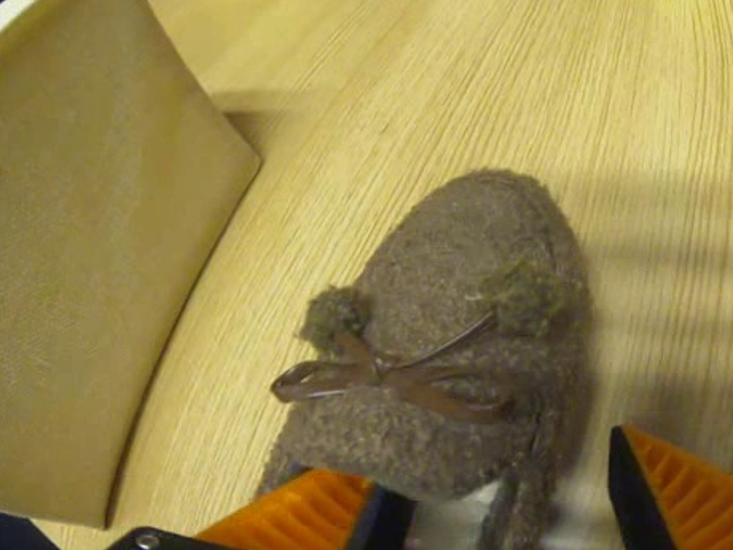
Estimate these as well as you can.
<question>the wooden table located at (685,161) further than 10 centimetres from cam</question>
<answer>Yes</answer>
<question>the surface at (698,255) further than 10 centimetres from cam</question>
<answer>Yes</answer>
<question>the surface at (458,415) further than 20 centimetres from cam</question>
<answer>No</answer>
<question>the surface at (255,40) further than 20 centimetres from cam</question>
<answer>Yes</answer>
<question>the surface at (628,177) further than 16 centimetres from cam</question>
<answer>Yes</answer>
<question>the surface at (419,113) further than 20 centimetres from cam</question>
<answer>Yes</answer>
